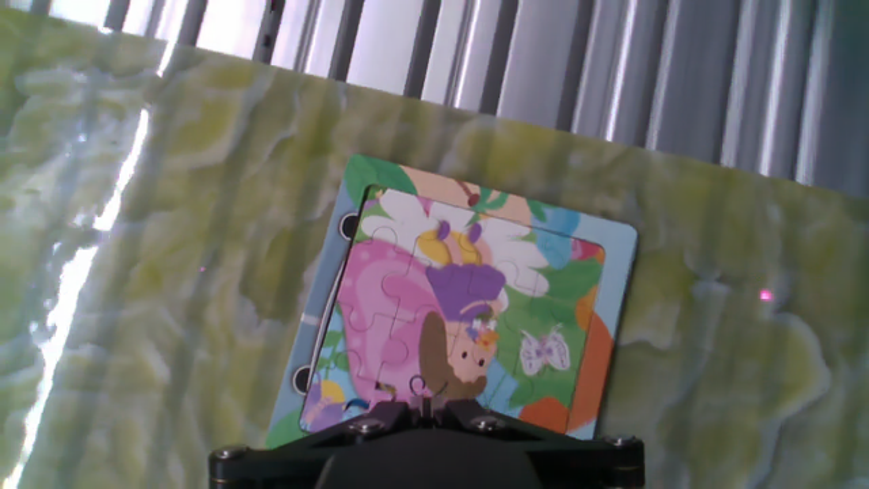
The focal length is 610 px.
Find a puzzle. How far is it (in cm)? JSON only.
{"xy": [463, 307], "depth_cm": 29.9}
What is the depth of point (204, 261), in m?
0.305
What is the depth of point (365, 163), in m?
0.308
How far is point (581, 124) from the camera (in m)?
0.320
